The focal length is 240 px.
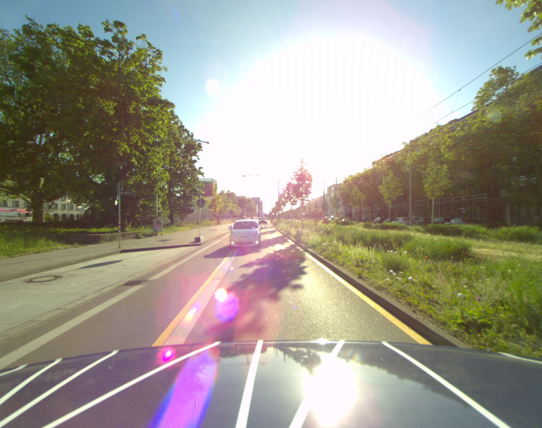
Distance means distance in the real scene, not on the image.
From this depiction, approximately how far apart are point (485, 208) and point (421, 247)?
4906 centimetres

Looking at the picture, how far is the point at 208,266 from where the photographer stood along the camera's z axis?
8.59 metres

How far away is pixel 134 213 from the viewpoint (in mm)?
16911

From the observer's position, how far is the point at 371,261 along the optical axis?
287 inches

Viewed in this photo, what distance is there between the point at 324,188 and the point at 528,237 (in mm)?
41969

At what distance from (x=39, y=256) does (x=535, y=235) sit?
2285 cm

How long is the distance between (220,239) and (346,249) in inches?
485

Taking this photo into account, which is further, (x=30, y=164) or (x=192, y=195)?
(x=192, y=195)

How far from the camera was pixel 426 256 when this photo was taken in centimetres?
759

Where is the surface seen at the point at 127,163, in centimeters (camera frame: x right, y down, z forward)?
(-874, -307, 1430)

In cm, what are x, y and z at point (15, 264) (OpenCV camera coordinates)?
(-887, 173, 793)

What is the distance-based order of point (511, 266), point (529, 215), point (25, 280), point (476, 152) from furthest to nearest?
point (529, 215) > point (476, 152) > point (25, 280) > point (511, 266)

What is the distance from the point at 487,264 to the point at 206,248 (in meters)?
12.1

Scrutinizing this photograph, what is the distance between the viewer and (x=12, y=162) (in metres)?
19.9

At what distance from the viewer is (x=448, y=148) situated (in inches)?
1108

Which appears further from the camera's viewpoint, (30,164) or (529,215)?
(529,215)

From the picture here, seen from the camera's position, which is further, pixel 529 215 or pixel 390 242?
pixel 529 215

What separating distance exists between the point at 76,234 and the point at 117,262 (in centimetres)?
925

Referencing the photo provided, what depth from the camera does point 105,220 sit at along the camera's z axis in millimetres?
23745

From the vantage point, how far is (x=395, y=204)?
72.7 metres

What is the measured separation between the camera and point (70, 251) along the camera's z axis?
35.1 feet

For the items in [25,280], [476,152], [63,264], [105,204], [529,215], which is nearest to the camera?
[25,280]

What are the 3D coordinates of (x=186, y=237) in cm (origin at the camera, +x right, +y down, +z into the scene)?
(-702, 190, 1949)
